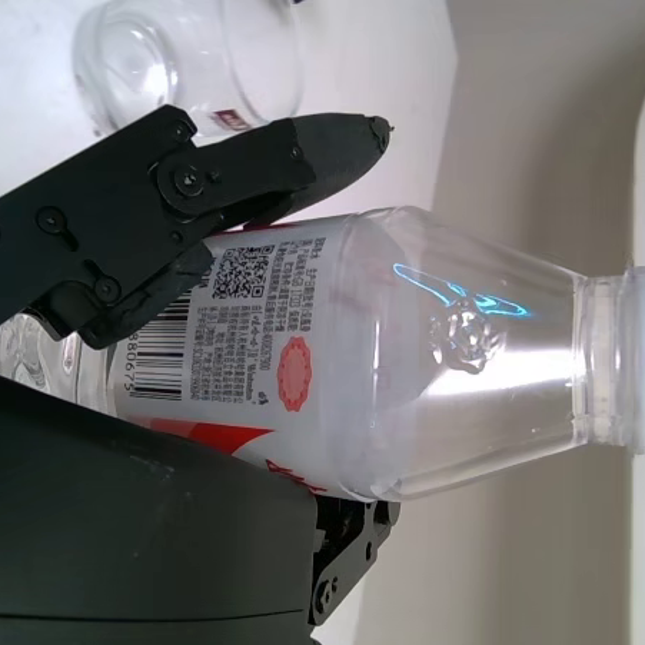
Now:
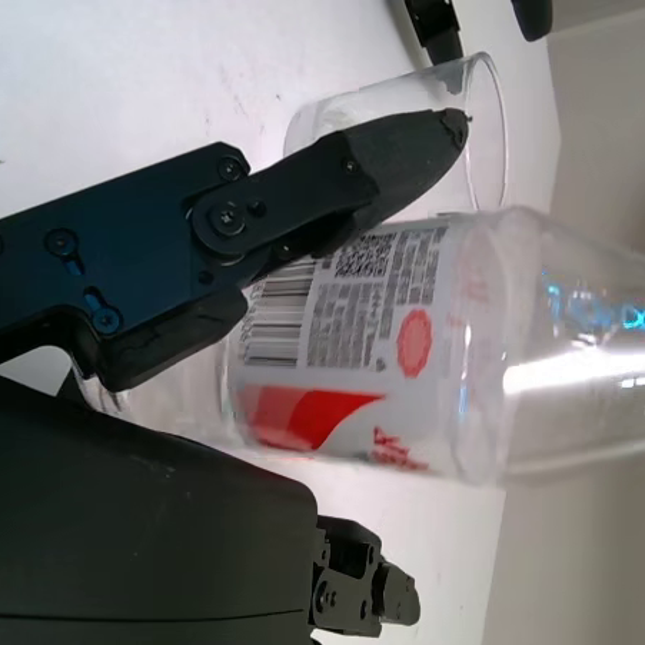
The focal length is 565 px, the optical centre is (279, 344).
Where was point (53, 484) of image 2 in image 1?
on the gripper
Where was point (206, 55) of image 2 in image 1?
out of view
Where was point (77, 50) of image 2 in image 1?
out of view
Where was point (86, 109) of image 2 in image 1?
out of view
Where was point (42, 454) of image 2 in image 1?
on the gripper
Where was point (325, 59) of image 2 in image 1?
out of view
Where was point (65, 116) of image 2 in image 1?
out of view
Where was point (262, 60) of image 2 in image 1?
out of view
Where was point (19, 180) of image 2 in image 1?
out of view
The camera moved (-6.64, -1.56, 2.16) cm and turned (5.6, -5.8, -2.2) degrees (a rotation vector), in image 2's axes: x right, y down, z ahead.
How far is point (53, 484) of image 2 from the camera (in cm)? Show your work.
In image 1: it moves with the camera, so can't triangulate
Depth by eye ≈ 5.7 cm
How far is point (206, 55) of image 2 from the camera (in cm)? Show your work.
In image 1: out of view, so can't triangulate
Depth by eye ≈ 20.6 cm
